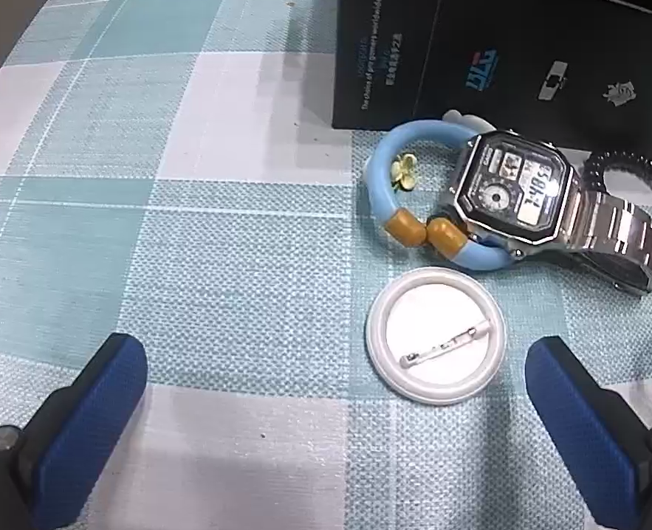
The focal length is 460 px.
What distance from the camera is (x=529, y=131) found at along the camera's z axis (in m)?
0.162

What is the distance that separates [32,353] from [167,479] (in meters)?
0.060

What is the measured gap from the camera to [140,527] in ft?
0.339

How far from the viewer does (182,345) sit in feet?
0.422

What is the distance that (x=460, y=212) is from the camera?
13.5cm

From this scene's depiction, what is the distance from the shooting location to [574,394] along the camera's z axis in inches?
3.33

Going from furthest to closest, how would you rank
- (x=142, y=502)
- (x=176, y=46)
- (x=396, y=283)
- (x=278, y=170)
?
(x=176, y=46) > (x=278, y=170) > (x=396, y=283) > (x=142, y=502)

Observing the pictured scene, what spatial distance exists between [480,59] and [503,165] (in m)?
0.037

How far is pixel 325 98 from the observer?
0.176 m

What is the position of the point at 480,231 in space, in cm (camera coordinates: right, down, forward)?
(4.7, -1.0, 13.3)

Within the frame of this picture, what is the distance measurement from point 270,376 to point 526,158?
105mm

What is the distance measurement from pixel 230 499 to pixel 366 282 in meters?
0.076

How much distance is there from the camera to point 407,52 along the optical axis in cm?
13.4

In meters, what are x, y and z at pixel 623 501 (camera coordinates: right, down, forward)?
(0.051, 0.043, 0.059)

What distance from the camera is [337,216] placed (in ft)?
0.493

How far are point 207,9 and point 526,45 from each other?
166 millimetres

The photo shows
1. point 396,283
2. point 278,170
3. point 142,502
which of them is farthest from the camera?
point 278,170

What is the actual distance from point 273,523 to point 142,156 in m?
0.134

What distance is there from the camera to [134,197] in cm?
15.1

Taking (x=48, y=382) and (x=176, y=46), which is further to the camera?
(x=176, y=46)

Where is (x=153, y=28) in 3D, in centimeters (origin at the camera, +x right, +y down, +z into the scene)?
(-9.0, -11.9, 19.9)

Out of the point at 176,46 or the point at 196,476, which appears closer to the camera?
the point at 196,476

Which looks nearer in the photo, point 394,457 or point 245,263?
point 394,457
